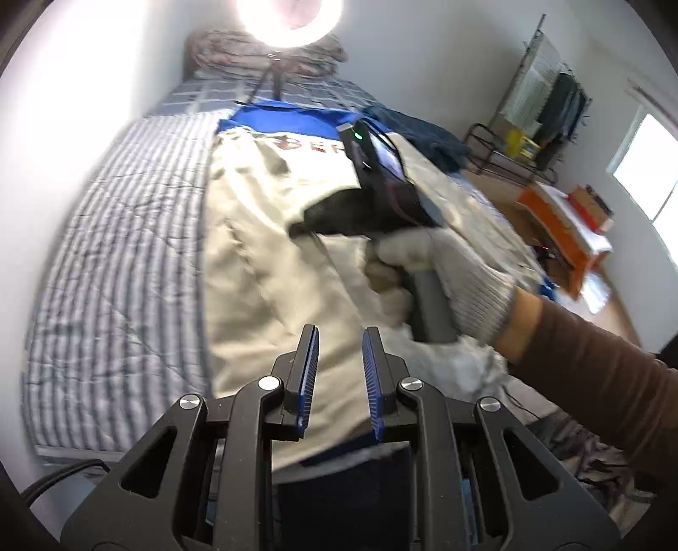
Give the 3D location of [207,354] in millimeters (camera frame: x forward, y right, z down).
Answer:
(205, -121, 80)

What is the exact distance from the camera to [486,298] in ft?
0.584

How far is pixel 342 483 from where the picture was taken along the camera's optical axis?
165 millimetres

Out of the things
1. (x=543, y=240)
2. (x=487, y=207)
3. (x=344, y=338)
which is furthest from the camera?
(x=543, y=240)

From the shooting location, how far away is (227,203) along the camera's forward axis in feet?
0.948

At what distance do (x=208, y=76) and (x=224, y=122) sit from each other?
0.781 metres

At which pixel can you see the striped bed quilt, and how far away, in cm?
[126,254], 23.2 cm

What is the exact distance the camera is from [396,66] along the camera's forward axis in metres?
1.457

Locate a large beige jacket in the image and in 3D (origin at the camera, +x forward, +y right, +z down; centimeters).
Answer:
[263,237], at (28.1, -8.6, -3.3)

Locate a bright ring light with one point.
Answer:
(288,16)

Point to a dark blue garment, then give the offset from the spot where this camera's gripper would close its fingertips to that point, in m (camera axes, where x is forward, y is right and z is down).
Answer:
[423, 131], offset (0.513, 0.239, -0.421)

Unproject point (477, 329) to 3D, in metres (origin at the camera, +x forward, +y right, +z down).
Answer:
(0.185, 0.111, 0.051)

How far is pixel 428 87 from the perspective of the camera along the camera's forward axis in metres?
1.632

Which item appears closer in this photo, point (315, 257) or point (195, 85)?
point (315, 257)

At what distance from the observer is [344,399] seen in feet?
0.620

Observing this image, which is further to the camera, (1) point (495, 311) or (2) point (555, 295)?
(2) point (555, 295)

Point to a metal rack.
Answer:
[494,153]

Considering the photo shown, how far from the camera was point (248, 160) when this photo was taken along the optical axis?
0.373 metres

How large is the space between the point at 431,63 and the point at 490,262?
1.932 m

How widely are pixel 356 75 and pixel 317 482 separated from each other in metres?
2.016

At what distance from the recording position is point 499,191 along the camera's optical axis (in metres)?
1.753

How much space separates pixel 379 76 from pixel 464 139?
1.107 metres
